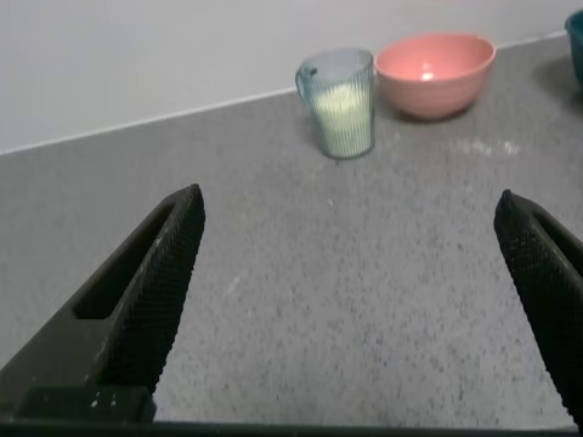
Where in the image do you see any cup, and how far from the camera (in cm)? (x=340, y=102), 42.9 centimeters
